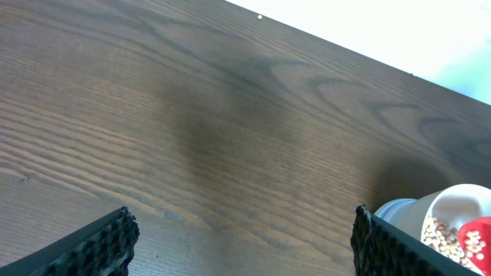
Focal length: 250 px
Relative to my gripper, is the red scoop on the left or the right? Right.
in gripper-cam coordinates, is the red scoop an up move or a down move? Down.
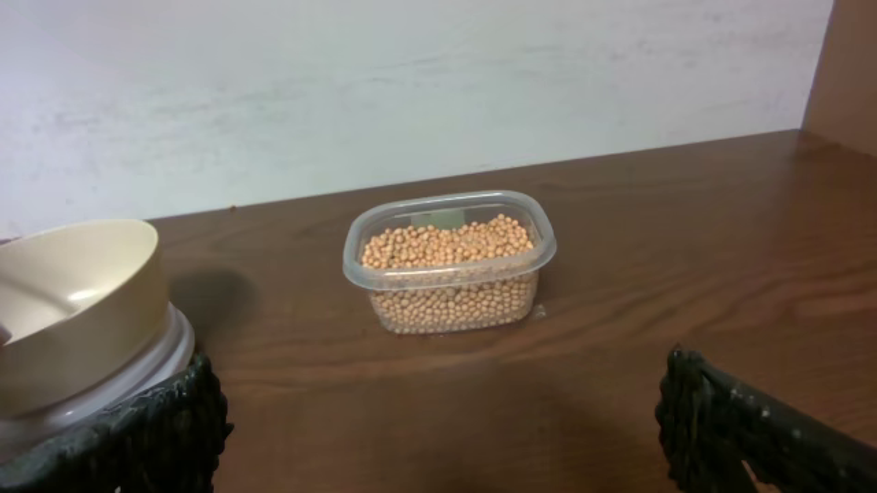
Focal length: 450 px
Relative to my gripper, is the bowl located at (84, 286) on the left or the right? Left.
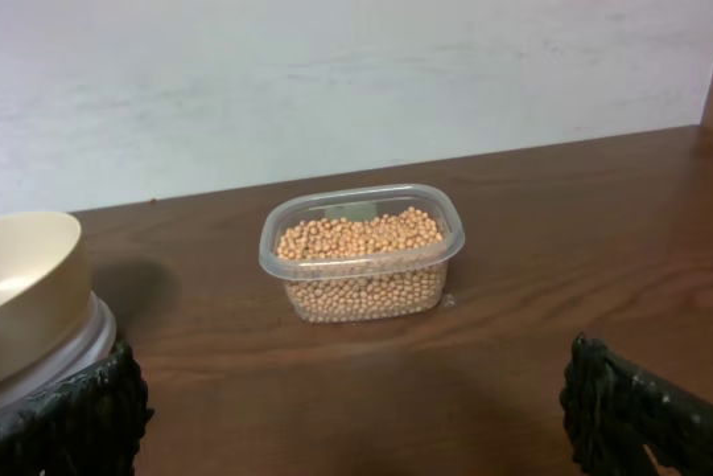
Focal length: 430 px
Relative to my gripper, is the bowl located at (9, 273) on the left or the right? Left.
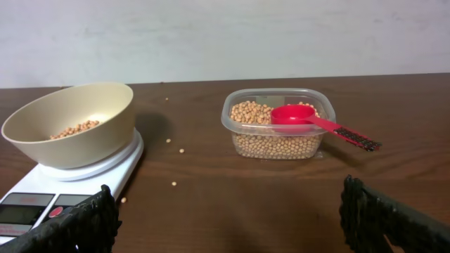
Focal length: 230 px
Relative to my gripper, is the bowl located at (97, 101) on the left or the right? Left.
